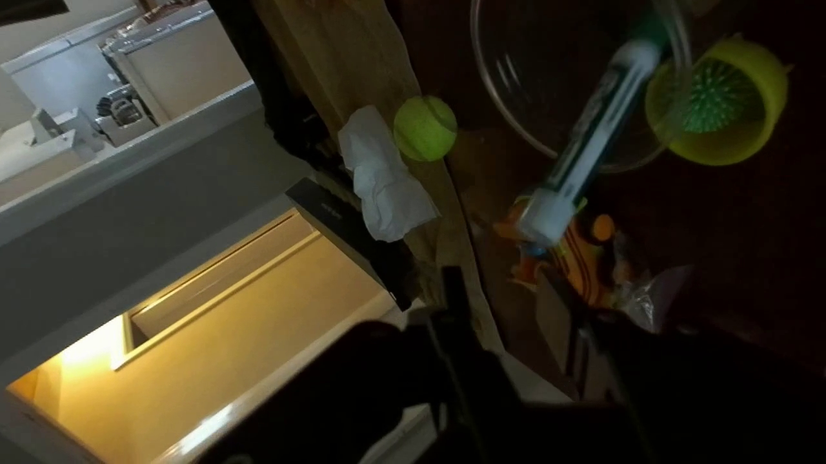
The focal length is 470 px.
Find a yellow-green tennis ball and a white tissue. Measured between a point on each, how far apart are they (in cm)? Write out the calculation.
Yellow-green tennis ball: pixel (426, 118), depth ~ 44.0 cm
White tissue: pixel (397, 203), depth ~ 61.3 cm
Difference in the image plane ~ 7.7 cm
Depth difference = 61.3 - 44.0 = 17.3 cm
Straight-line distance = sqrt(difference in the image plane**2 + depth difference**2) = sqrt(7.7**2 + 17.3**2) = 18.9 cm
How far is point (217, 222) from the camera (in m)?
2.04
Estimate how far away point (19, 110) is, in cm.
360.0
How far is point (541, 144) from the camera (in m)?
0.22
